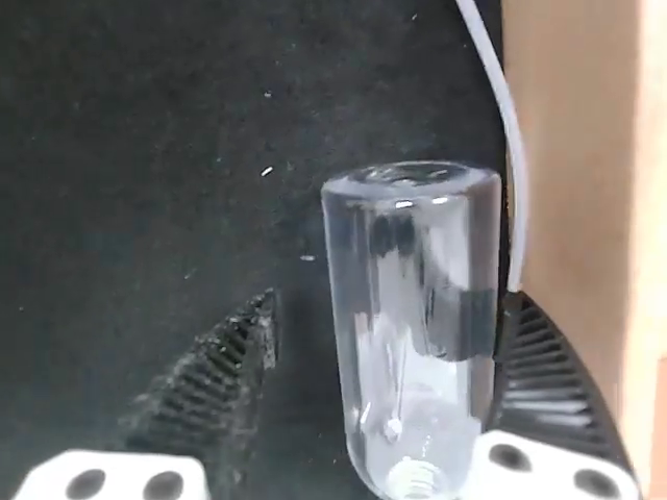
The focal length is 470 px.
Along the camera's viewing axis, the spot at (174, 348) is 147 millimeters out.
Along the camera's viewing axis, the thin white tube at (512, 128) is 129 millimeters out.
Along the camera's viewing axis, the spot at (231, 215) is 136 millimeters out.
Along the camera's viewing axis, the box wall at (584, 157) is 101 millimeters out.
